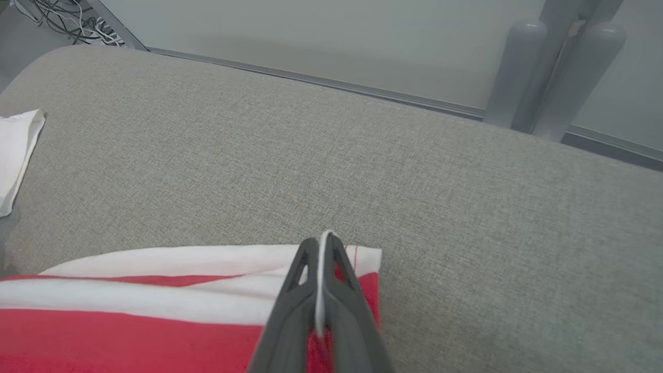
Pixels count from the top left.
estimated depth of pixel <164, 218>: 206 mm
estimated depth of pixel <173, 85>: 285 mm
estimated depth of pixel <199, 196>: 211 mm
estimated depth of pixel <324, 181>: 204 mm
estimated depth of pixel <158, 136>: 250 mm
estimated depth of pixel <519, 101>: 431 mm
